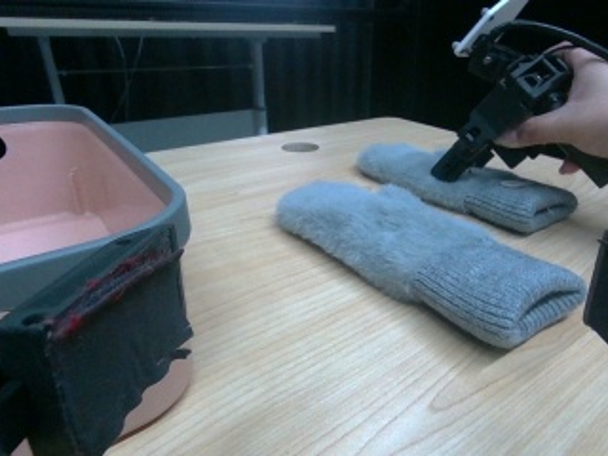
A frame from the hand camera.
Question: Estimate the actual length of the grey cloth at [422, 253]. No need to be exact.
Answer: 8in

